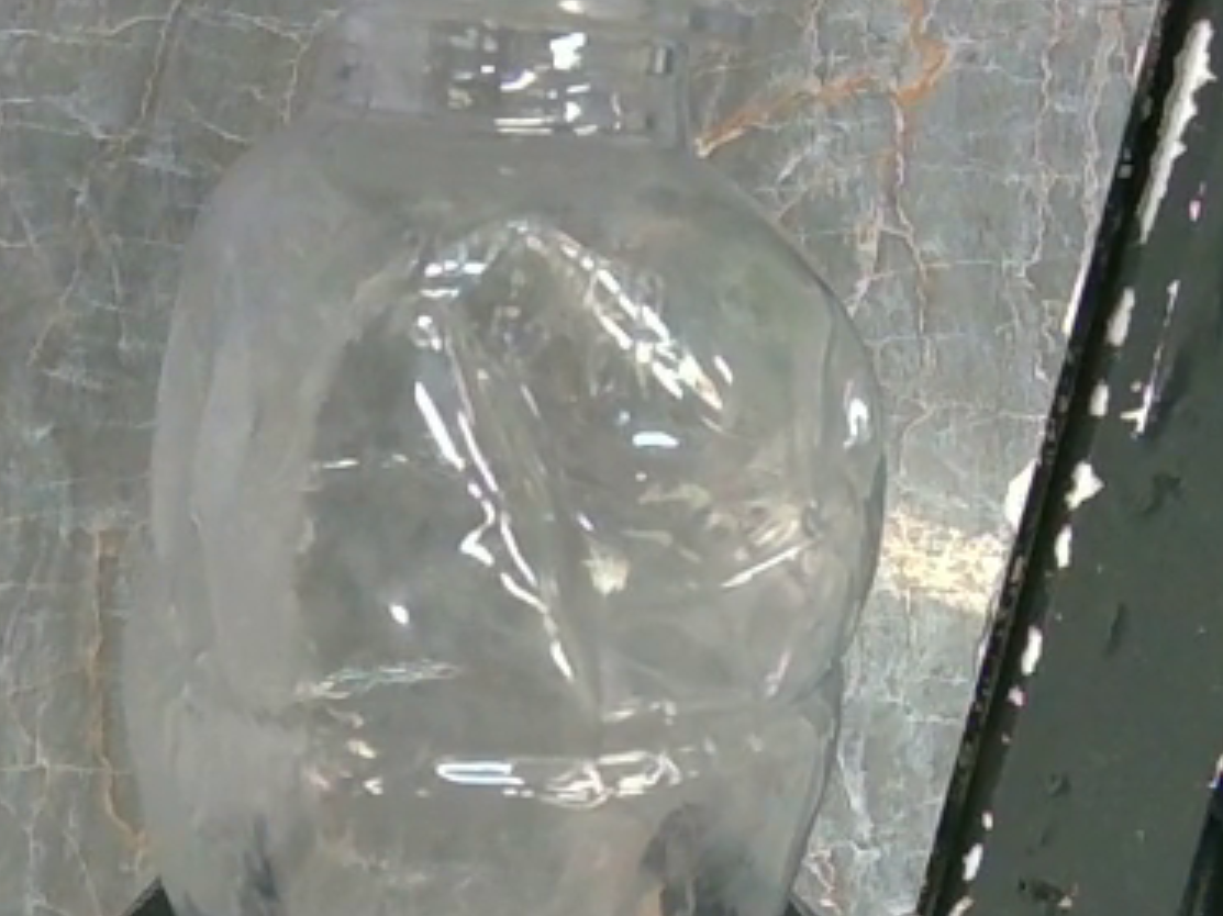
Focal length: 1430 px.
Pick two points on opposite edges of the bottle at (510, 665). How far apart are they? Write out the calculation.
Real size ≈ 4.9 cm
Opposite edges: (133, 620), (839, 706)
Apparent size = √((839 − 133)² + (706 − 620)²) = 711 px
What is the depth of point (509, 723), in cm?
8.5
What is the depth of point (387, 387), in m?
0.08
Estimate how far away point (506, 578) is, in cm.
8.4
